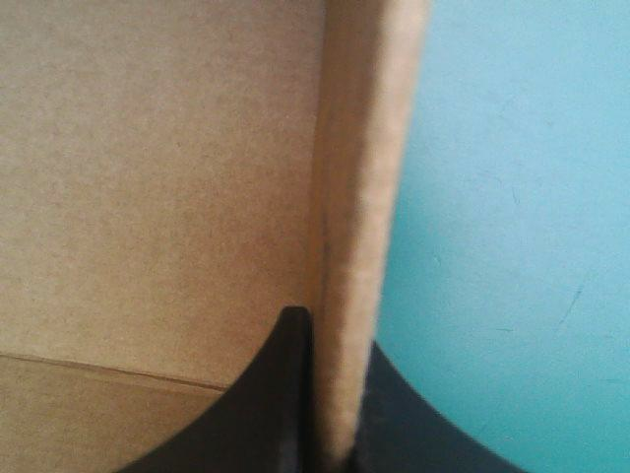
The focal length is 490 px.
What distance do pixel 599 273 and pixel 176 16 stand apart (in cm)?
21.6

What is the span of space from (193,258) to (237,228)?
0.021 m

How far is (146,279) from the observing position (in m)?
0.184

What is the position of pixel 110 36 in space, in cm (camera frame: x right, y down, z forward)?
(-7.0, -6.1, 16.9)

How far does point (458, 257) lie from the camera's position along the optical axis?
0.241 metres

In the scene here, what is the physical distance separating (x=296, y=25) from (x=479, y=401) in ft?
0.650

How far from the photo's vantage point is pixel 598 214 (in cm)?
23.0

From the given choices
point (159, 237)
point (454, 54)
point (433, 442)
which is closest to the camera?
point (433, 442)

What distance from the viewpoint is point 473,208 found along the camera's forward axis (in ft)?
0.781

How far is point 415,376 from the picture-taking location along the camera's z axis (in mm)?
249

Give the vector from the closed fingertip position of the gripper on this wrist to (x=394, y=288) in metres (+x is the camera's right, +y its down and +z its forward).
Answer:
(0.039, 0.006, 0.124)

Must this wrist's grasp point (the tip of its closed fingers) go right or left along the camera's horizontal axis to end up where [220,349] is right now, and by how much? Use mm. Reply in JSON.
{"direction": "left", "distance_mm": 37}

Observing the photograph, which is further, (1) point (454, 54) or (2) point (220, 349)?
(1) point (454, 54)

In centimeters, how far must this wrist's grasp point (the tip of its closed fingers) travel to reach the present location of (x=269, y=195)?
6.7

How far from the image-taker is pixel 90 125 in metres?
0.176

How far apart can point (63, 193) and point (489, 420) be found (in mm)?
221

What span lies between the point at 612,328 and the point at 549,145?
3.64 inches

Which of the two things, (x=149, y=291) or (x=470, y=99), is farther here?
(x=470, y=99)

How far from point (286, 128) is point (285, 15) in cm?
3.7

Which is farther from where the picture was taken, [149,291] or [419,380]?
[419,380]

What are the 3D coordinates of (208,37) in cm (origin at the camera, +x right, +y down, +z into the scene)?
(-3.6, -6.0, 16.7)

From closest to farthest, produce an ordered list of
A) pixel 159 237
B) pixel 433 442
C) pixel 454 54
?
pixel 433 442
pixel 159 237
pixel 454 54

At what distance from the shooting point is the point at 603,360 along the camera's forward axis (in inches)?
9.28

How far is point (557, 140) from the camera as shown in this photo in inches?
9.06

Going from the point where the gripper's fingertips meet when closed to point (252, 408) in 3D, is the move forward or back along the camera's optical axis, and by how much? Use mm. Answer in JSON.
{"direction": "back", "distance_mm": 47}

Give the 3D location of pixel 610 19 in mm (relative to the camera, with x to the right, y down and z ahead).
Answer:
(134, -88, 222)

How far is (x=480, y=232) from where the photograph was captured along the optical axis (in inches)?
9.40
